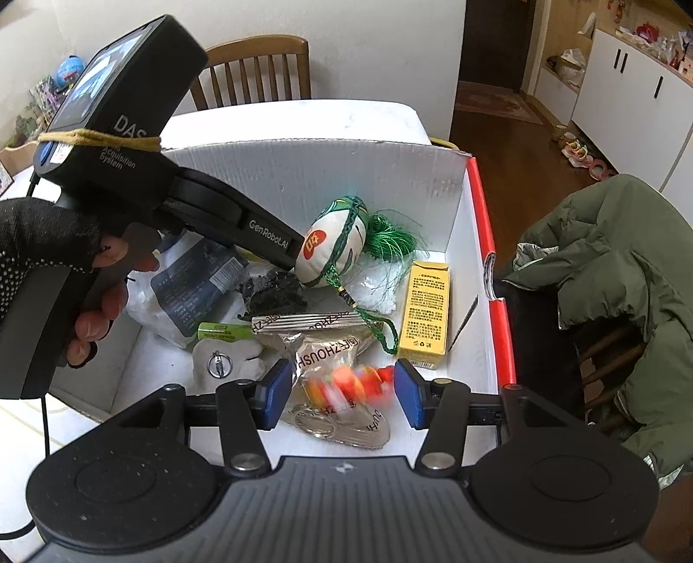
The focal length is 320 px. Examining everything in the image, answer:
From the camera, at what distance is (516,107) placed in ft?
6.719

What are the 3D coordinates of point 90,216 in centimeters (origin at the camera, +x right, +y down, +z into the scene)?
(-9.8, -2.8, 9.5)

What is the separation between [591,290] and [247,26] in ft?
4.136

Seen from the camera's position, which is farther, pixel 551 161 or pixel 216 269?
pixel 551 161

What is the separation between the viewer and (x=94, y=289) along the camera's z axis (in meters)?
0.116

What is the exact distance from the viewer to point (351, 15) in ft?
2.658

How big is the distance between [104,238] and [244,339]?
13.6cm

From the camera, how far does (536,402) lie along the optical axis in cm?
7.6

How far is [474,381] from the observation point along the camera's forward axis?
15.7 cm

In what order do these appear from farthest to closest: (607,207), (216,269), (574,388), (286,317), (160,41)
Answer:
1. (574,388)
2. (607,207)
3. (216,269)
4. (286,317)
5. (160,41)

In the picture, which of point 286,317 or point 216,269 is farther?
point 216,269

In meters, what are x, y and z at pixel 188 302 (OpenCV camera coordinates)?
(-0.124, 0.011, 0.238)

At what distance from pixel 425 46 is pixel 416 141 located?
853 mm

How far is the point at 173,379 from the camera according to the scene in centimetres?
22.9

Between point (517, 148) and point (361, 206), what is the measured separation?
78.79 inches

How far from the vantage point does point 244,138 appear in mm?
429

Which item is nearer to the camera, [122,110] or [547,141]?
[122,110]

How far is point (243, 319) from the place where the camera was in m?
0.239

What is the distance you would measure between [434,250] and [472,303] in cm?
11.5

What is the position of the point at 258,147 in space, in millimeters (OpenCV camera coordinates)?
(-64, -108, 223)

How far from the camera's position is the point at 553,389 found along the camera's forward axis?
50.1cm

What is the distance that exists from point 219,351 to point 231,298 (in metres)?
0.064

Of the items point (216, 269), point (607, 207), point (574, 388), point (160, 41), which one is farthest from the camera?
point (574, 388)
